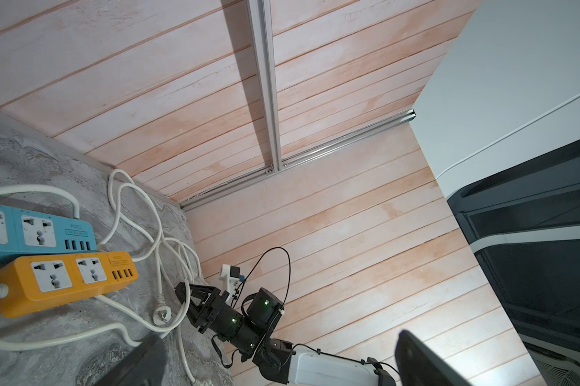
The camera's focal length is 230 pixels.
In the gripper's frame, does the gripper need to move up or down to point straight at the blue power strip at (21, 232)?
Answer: To aim directly at the blue power strip at (21, 232), the end effector must shift, in its own frame, down.
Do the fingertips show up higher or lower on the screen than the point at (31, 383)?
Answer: The fingertips are higher in the 2D image.
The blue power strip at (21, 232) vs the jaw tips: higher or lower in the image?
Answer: In the image, the blue power strip at (21, 232) appears higher than the jaw tips.
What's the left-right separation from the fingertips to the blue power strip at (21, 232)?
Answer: Roughly 281 millimeters left for the blue power strip at (21, 232).
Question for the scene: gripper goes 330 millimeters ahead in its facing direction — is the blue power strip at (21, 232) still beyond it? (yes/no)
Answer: No
